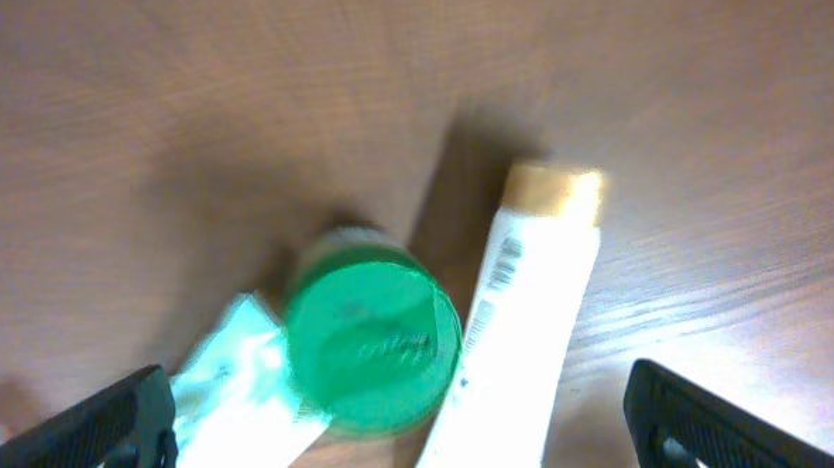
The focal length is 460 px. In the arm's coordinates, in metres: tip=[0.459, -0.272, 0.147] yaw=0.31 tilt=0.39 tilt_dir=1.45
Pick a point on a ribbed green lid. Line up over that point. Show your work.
Ribbed green lid: at (370, 319)
Spot straight below the gripper: (366, 303)
Offset right in the picture: about 0.001 m
Offset up in the picture: about -0.006 m
Picture right, in the arm's axes = (cos(yaw), sin(yaw)) = (cos(0.31), sin(0.31)) = (0.952, 0.305)
Picture up, in the arm's axes = (-sin(yaw), cos(yaw)) = (-0.305, 0.952)
Move = offset right * picture right + offset up * picture up = 0.001 * (0.952, 0.305) + (-0.006) * (-0.305, 0.952) = (0.003, -0.005) m
Target = tip + move = (0.459, -0.272) + (0.003, -0.005) = (0.462, -0.277) m
Distance to move = sqrt(0.003^2 + (-0.005)^2) = 0.006 m
Lined up before moving (within 0.02 m)? 0.006 < 0.02, so yes
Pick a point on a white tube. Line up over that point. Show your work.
White tube: at (487, 437)
Spot straight below the gripper: (366, 303)
Offset right in the picture: about 0.063 m
Offset up in the picture: about -0.082 m
Picture right, in the arm's axes = (cos(yaw), sin(yaw)) = (cos(0.31), sin(0.31)) = (0.952, 0.305)
Picture up, in the arm's axes = (-sin(yaw), cos(yaw)) = (-0.305, 0.952)
Move = offset right * picture right + offset up * picture up = 0.063 * (0.952, 0.305) + (-0.082) * (-0.305, 0.952) = (0.085, -0.059) m
Target = tip + move = (0.459, -0.272) + (0.085, -0.059) = (0.544, -0.331) m
Distance to move = sqrt(0.085^2 + (-0.059)^2) = 0.103 m
Lined up before moving (within 0.02 m)? 0.103 >= 0.02, so no
